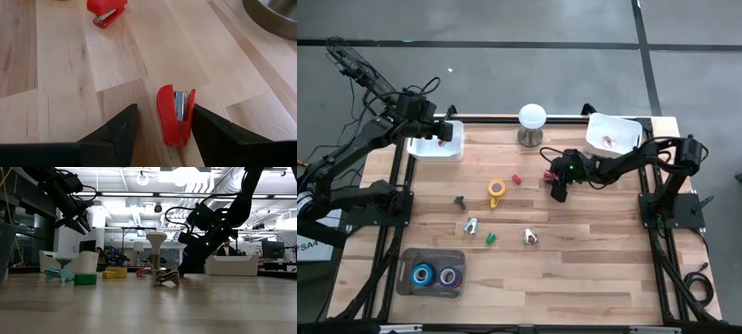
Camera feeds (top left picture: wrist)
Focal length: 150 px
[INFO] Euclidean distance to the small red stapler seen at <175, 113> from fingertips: 0.6 in
